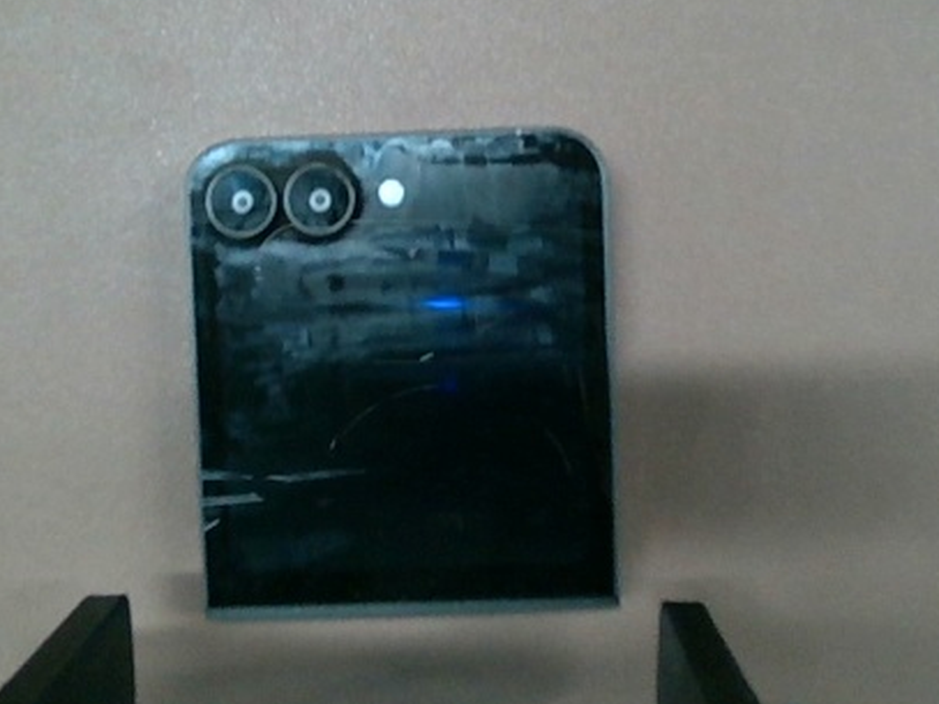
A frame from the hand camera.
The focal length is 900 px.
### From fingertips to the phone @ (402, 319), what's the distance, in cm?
5.7 cm.

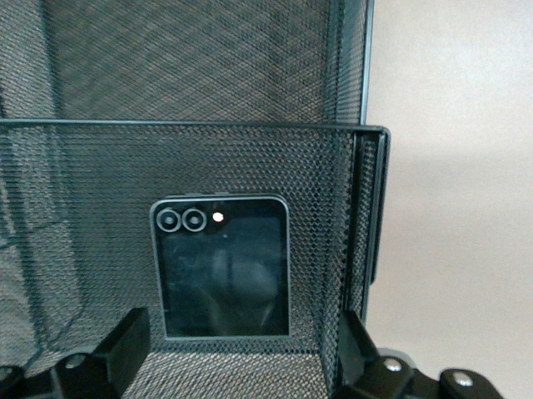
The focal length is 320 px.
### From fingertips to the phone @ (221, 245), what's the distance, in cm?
3.9 cm.

